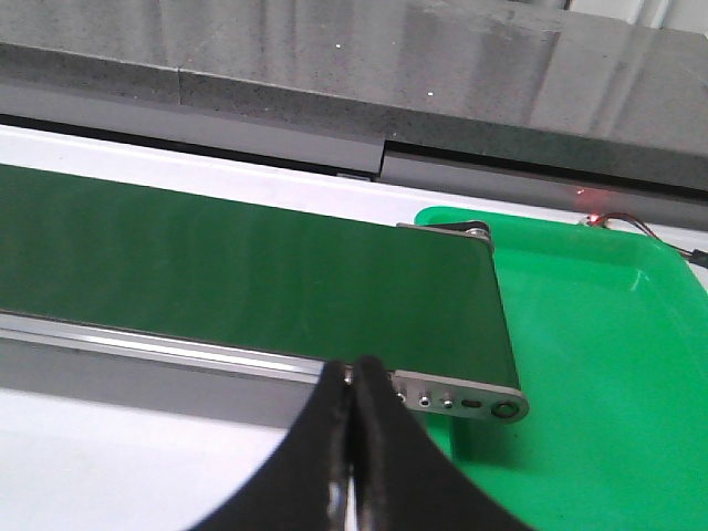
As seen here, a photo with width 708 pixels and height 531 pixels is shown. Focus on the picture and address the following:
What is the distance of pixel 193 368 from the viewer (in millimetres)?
328

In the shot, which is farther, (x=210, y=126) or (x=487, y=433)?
(x=210, y=126)

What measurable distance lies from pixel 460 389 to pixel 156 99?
1.460 feet

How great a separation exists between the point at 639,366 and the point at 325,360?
0.28m

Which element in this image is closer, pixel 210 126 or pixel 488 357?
pixel 488 357

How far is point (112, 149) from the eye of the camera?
60.6 centimetres

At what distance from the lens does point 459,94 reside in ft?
2.02

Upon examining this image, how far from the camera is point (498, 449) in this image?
363mm

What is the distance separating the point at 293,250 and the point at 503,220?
0.24 m

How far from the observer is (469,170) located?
24.22 inches

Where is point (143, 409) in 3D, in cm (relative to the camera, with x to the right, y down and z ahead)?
(-13.4, 10.2, 35.6)

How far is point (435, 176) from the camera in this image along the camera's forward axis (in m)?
0.62

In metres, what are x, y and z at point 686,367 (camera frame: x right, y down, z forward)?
(0.274, 0.094, 0.449)

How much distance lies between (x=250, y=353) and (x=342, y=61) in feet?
1.45

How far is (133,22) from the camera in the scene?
652 millimetres

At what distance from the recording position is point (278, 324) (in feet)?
1.10

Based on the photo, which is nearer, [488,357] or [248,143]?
[488,357]
